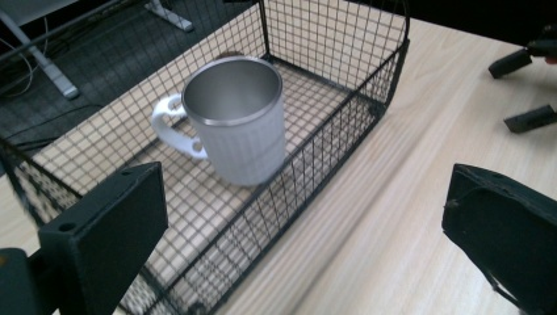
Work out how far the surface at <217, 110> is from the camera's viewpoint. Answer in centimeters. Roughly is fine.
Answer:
Close to 29cm.
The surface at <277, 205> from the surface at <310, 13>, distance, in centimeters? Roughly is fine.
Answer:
Approximately 40cm.
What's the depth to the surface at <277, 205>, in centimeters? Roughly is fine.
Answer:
Roughly 30cm.
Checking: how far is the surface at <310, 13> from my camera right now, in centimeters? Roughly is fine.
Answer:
Roughly 53cm from the viewpoint.
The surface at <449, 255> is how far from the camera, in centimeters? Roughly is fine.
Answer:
I'd estimate 25cm.
